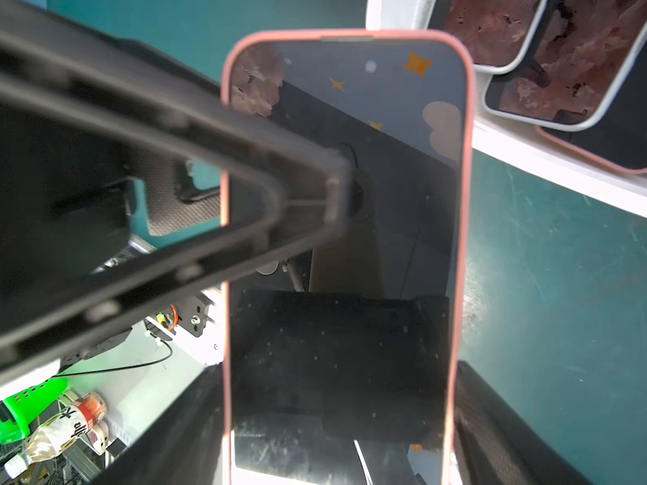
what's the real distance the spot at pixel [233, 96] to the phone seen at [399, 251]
66 mm.
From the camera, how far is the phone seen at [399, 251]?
83 mm.
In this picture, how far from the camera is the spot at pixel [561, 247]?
221 mm.
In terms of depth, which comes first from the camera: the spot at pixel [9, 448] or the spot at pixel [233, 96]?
The spot at pixel [233, 96].
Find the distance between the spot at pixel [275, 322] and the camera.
88 mm.
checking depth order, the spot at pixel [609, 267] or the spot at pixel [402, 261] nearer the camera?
The spot at pixel [402, 261].
